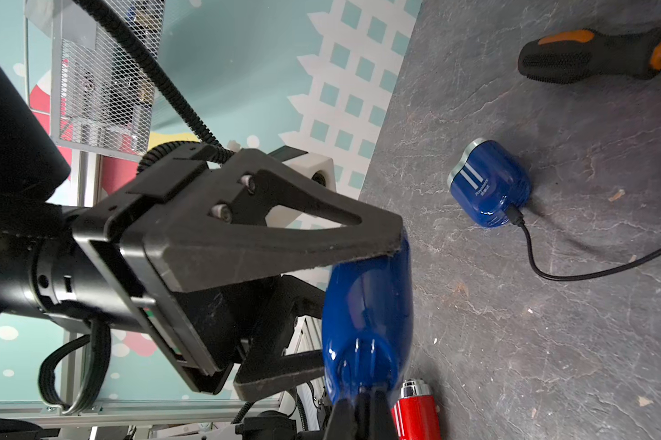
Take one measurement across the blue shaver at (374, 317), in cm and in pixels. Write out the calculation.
Real size ≈ 3.3 cm
Edge pixels: (321, 320), (412, 316)
Size in pixels = √((412 - 321)² + (320 - 316)²) = 91 px
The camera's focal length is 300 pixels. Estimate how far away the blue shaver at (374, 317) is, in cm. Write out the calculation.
Distance from the camera = focal length · real size / size in pixels = 300 · 3.3 / 91 = 10.9 cm
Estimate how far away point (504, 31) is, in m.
0.31
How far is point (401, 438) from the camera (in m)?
0.29
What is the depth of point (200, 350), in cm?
12.7
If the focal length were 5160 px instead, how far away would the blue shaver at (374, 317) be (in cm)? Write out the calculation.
Distance from the camera = focal length · real size / size in pixels = 5160 · 3.3 / 91 = 187.1 cm
